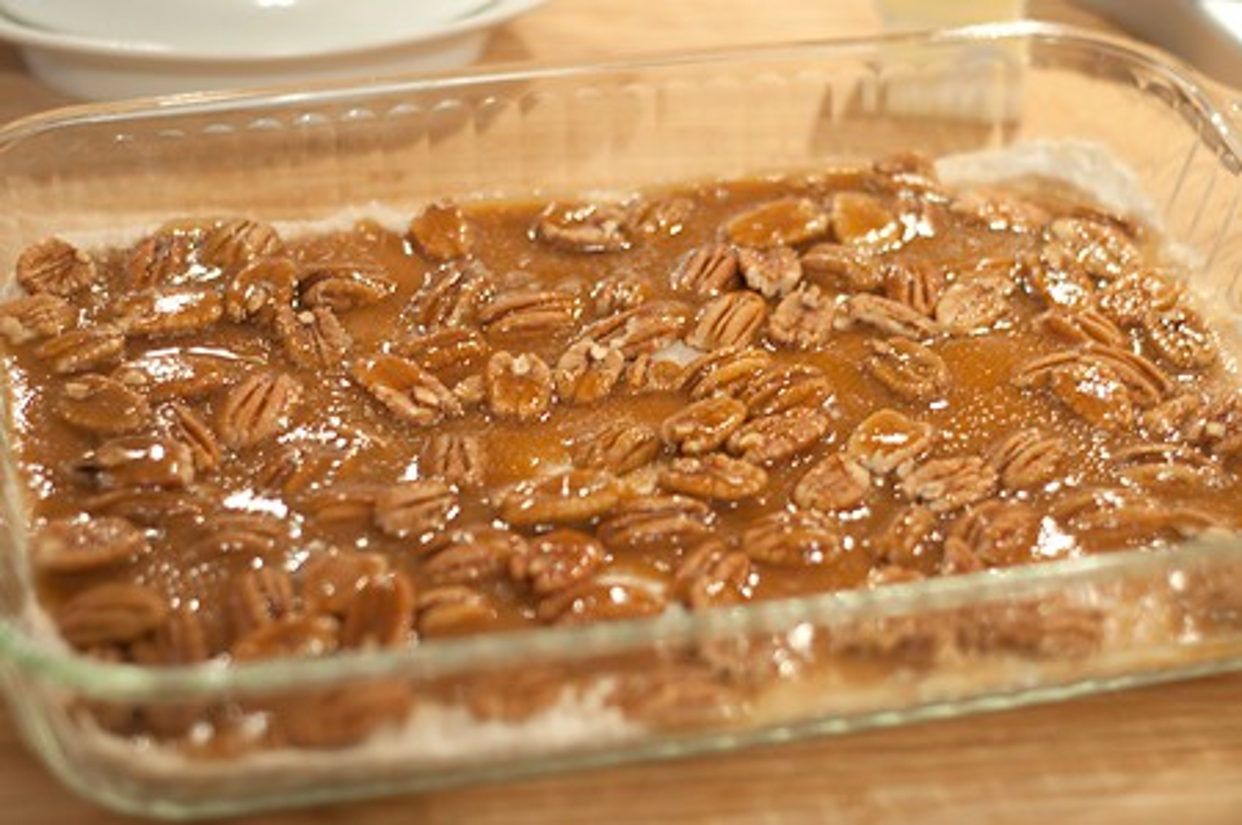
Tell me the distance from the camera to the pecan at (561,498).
Approximately 63.1 centimetres.
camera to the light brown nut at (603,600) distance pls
It's 60.3 centimetres away.
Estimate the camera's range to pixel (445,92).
Maybe 76.5 centimetres.
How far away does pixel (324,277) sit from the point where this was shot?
70.6 centimetres, roughly.
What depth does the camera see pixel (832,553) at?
The depth is 62.5 centimetres.
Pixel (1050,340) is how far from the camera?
71.0 centimetres, roughly.
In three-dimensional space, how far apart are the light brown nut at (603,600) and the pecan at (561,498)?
The distance is about 3.9 centimetres.
